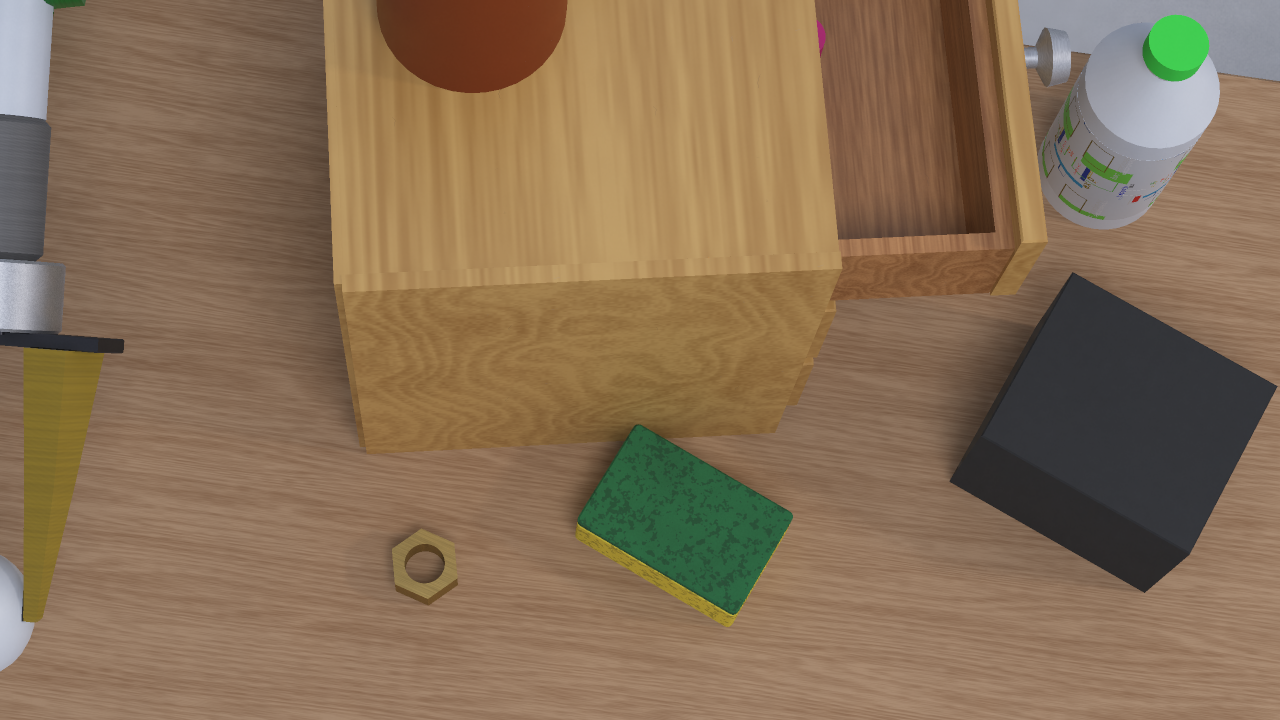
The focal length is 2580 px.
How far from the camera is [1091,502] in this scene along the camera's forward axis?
1.279 meters

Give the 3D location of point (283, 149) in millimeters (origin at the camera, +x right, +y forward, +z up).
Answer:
(-193, 1400, 114)

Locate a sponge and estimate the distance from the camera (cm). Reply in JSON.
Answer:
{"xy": [682, 525], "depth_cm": 131.2}

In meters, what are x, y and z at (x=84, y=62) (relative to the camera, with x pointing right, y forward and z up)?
(-0.303, 1.408, 0.162)

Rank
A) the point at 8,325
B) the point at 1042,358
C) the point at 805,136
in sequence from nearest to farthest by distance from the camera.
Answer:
the point at 8,325 → the point at 805,136 → the point at 1042,358

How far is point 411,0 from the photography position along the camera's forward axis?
1060mm

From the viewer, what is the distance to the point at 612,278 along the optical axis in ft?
3.642

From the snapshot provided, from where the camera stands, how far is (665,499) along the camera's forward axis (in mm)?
1315

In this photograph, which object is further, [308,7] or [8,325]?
[308,7]

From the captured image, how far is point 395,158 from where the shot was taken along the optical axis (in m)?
1.121

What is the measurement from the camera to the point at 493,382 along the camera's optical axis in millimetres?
1244

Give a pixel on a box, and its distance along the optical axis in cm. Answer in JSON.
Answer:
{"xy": [1114, 434], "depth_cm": 128.4}

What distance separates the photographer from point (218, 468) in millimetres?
1345

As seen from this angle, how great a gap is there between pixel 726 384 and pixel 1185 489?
0.766ft

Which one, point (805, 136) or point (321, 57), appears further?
point (321, 57)

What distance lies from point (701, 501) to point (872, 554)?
10.2cm

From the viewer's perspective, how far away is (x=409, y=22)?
1.083 metres

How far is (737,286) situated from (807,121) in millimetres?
80

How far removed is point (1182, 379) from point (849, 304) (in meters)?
0.191
